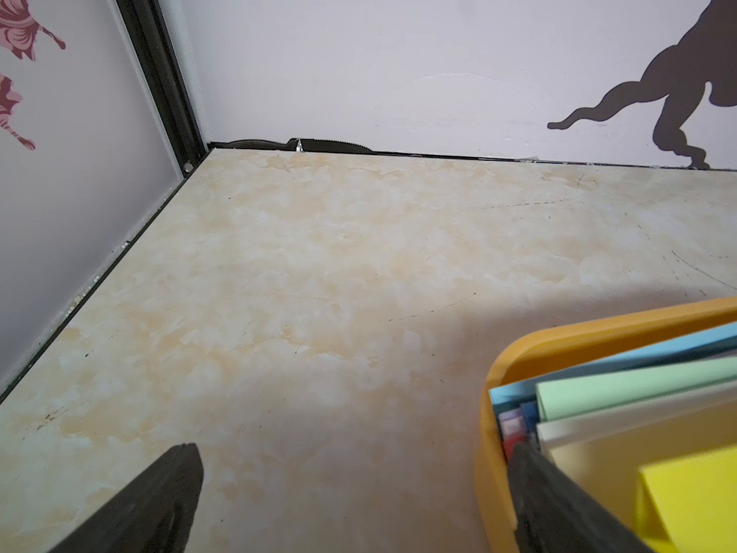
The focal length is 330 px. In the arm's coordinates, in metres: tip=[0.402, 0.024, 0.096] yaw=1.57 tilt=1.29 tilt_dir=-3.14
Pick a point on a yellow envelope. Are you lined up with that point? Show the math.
Yellow envelope: at (726, 506)
Spot straight below the gripper: (348, 537)
Offset right in the picture ≈ 0.088 m
Offset up in the picture ≈ -0.014 m (as if seen from straight overhead; perspective puts the point's pixel above the landing spot)
Picture right, in the arm's axes = (cos(yaw), sin(yaw)) = (cos(1.57), sin(1.57)) = (0.001, 1.000)
Picture up, in the arm's axes = (-sin(yaw), cos(yaw)) = (-1.000, 0.001)
Move = offset right × picture right + offset up × picture up = 0.088 × (0.001, 1.000) + (-0.014) × (-1.000, 0.001) = (0.014, 0.088) m
Target = tip + move = (0.402, 0.024) + (0.014, 0.088) = (0.416, 0.112) m
Distance to move = √(0.014² + 0.088²) = 0.089 m
Lined up (within 0.02 m)? 0.089 ≥ 0.02, so no
